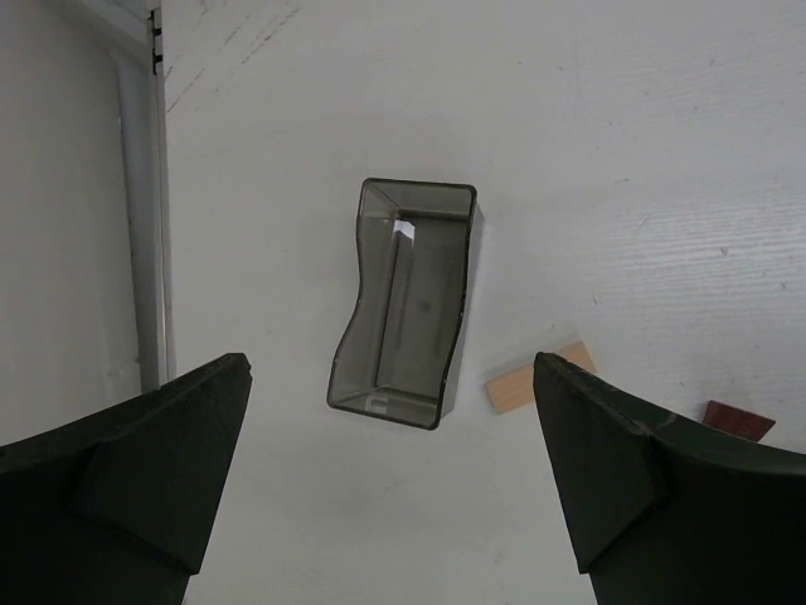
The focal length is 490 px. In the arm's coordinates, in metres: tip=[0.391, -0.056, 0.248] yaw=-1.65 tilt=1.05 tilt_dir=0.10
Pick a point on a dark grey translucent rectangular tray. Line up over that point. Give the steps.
Dark grey translucent rectangular tray: pixel (418, 230)
Where the gripper would land: (489, 369)
Error right in the image ≈ -0.052 m
Error up in the image ≈ 0.109 m
Image right, in the arm's axes = (cos(yaw), sin(yaw)) = (cos(-1.65), sin(-1.65)) = (-0.079, -0.997)
Image up, in the arm's axes = (-sin(yaw), cos(yaw)) = (0.997, -0.079)
Move = error right × image right + error up × image up = -0.052 × (-0.079, -0.997) + 0.109 × (0.997, -0.079) = (0.113, 0.043) m
New position = tip + move = (0.391, -0.056) + (0.113, 0.043) = (0.504, -0.013) m
Length of the move = √(0.113² + 0.043²) = 0.121 m
Already lined up (within 0.02 m)? 0.121 ≥ 0.02, so no
